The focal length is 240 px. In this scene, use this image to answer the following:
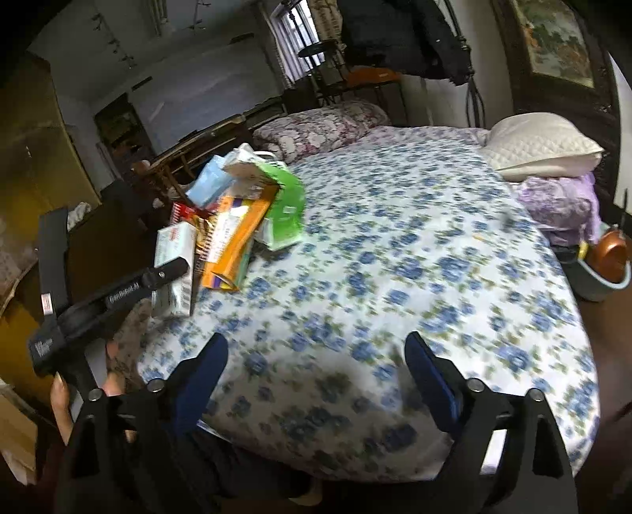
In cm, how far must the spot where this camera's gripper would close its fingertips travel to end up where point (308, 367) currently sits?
2.8

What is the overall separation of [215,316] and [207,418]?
0.10 m

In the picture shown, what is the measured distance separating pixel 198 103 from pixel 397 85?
2.58 m

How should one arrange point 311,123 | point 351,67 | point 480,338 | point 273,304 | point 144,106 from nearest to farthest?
point 480,338, point 273,304, point 311,123, point 351,67, point 144,106

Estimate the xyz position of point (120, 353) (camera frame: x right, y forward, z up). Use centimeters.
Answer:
(-24.5, 21.6, -10.4)

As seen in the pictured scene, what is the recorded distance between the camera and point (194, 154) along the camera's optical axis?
1625 millimetres

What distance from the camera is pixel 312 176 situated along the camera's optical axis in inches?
15.70

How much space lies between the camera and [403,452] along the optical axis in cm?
8.8

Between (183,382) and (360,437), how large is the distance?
88mm

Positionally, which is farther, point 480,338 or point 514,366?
point 480,338

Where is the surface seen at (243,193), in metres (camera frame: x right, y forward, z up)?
(-0.079, 0.245, 0.082)

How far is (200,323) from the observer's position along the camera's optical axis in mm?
208

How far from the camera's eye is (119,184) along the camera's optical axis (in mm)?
2020

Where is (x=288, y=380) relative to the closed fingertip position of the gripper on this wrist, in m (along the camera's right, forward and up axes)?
(-0.019, 0.011, -0.032)

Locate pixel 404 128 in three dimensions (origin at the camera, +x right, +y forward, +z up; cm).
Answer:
(50.1, 116.9, 81.0)

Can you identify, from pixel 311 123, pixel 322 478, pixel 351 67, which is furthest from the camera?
pixel 351 67

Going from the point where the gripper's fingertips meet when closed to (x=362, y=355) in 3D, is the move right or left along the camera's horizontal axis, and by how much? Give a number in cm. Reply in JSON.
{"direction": "right", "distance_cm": 2.6}

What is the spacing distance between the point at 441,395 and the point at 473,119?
145.2 centimetres

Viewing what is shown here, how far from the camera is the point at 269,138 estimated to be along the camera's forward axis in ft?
4.07

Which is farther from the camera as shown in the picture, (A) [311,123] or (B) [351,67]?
(B) [351,67]

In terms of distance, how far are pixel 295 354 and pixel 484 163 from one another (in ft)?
1.12

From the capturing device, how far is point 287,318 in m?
0.18

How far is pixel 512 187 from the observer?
367 millimetres

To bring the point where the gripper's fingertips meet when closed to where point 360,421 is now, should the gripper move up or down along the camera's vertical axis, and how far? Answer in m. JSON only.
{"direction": "down", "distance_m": 0.043}

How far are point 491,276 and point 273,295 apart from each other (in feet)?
0.57

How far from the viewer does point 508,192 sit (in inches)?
7.81

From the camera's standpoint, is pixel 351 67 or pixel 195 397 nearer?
pixel 195 397
